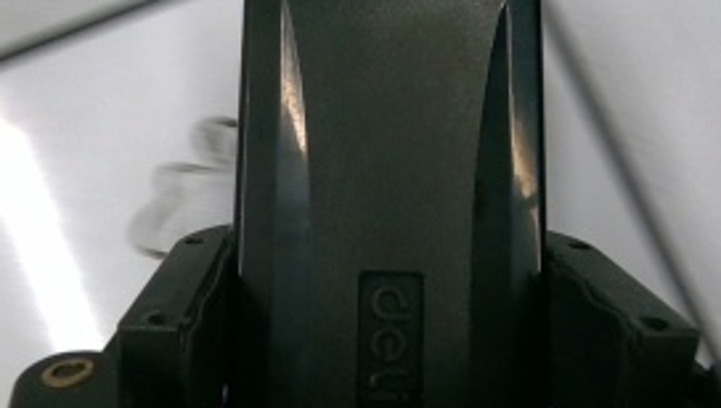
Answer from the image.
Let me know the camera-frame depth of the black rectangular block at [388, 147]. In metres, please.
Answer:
0.081 m from the camera.
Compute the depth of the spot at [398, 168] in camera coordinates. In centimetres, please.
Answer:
Looks like 8.0 cm.
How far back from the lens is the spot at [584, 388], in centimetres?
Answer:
It's roughly 7.1 cm from the lens.
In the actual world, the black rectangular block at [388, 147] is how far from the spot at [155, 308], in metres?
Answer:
~0.038 m
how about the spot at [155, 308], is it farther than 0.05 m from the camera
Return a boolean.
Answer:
true
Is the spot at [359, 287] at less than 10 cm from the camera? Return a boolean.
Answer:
true
